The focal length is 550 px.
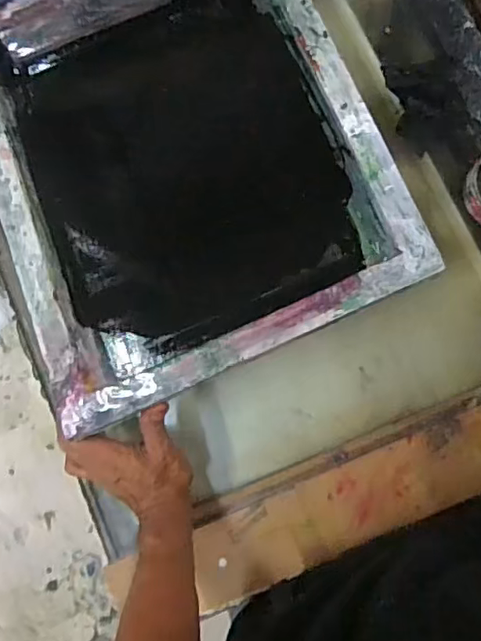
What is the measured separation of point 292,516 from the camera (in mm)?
562

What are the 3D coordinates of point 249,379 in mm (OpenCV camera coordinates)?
(14, 62, 608)

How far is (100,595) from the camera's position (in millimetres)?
586

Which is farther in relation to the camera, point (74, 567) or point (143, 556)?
point (74, 567)

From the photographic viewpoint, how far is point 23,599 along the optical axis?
59.8 centimetres

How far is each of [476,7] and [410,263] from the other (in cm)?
105.4

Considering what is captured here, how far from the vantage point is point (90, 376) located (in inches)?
20.30

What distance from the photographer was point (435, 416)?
54.3 cm

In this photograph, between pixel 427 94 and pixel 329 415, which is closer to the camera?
pixel 427 94

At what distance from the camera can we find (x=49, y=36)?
56.9cm

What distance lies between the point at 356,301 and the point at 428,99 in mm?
250

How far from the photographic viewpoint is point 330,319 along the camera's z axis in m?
0.470

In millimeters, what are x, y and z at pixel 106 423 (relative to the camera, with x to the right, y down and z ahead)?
(-110, 85, 498)

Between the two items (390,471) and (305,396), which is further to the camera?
(305,396)

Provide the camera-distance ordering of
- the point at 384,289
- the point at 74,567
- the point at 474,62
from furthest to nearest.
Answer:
1. the point at 74,567
2. the point at 474,62
3. the point at 384,289

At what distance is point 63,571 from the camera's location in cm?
59.2

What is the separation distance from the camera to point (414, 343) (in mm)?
587

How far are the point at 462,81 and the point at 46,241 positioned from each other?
1.494 ft

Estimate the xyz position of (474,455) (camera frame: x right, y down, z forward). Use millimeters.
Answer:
(234, 133, 534)

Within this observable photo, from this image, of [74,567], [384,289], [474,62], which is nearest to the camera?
[384,289]

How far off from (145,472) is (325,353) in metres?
0.217

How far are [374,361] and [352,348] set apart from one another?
2.8 centimetres

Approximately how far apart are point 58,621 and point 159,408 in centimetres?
24.6
